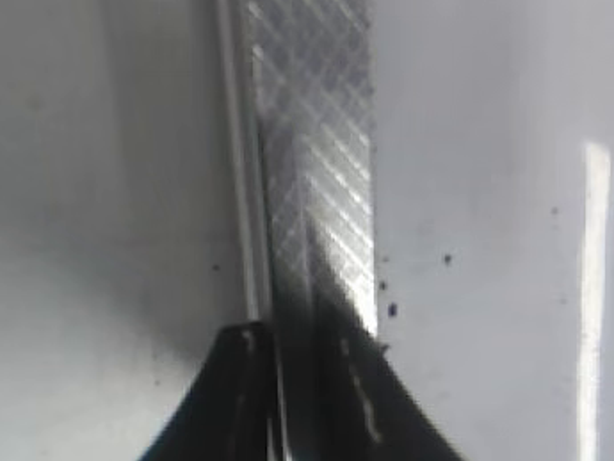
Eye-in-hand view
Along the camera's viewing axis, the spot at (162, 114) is 10.7 cm out.
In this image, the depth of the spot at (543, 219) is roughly 13.0 cm.
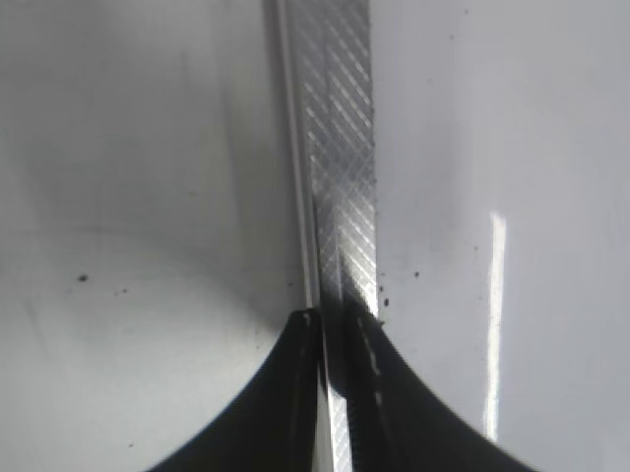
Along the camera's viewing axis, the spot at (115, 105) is 9.8 cm out.
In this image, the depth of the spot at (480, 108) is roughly 11.3 cm.
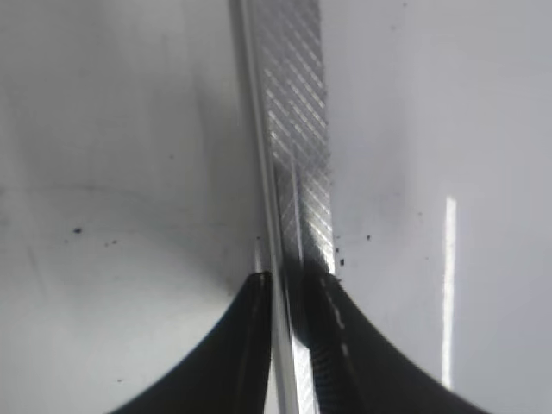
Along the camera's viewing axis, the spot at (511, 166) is 12.7 cm out.
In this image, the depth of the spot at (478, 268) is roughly 13.6 cm.
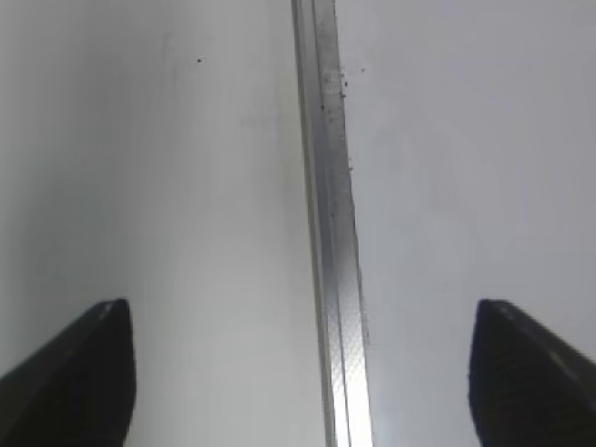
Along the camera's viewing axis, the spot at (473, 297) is 28.0 cm out.
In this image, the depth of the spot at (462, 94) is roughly 29.2 cm.
